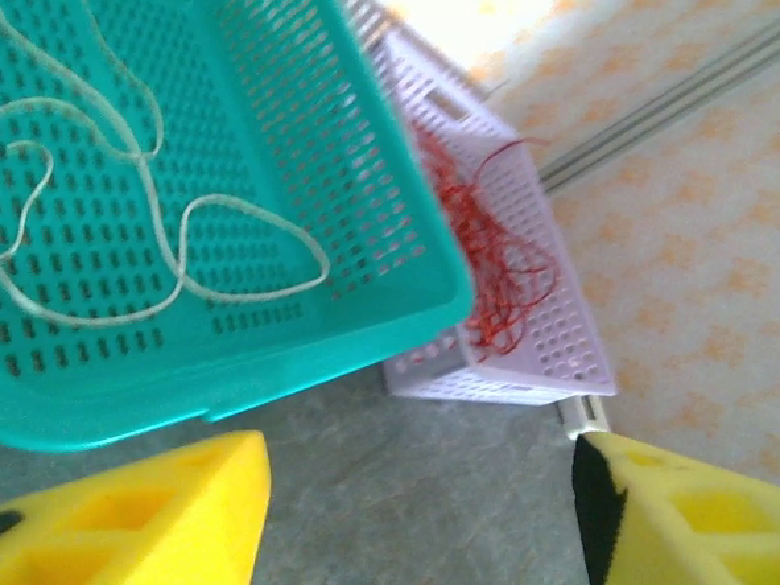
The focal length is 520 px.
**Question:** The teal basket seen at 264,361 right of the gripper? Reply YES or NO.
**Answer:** NO

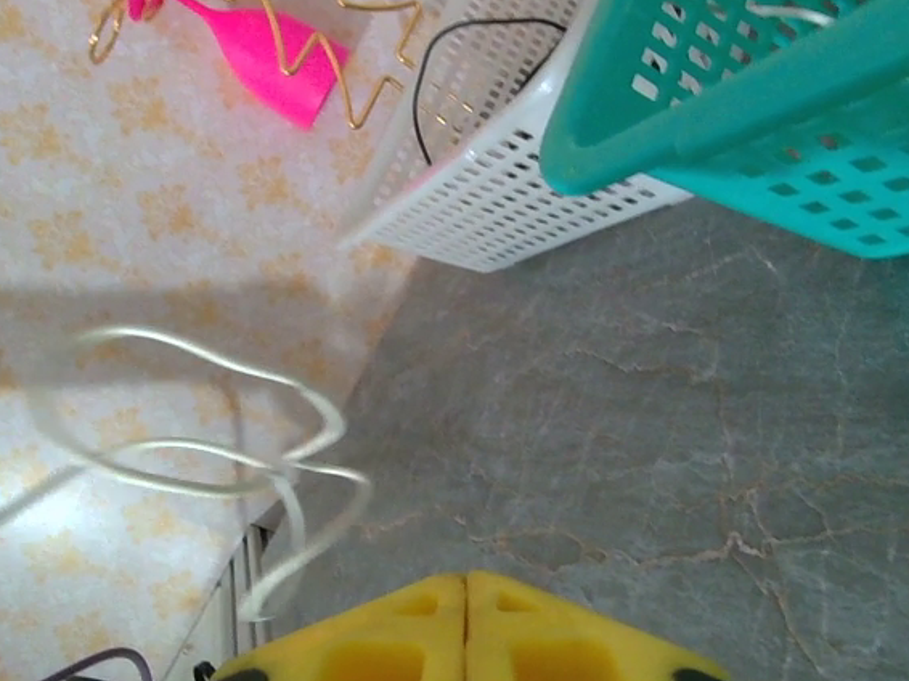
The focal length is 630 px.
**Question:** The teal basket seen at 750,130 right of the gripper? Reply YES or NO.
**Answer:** YES

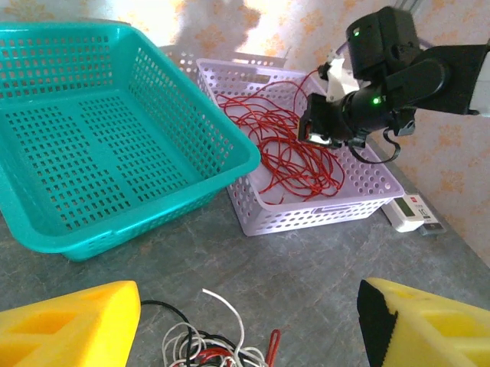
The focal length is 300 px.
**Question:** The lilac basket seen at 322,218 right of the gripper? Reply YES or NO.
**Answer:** YES

